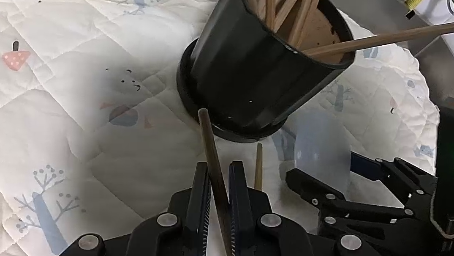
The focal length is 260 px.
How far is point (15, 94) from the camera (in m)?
0.158
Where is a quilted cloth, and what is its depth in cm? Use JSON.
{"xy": [42, 127], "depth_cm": 15.9}
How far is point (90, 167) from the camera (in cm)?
16.3
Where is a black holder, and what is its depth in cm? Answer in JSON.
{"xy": [238, 71], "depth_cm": 16.4}
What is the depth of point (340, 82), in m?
0.326
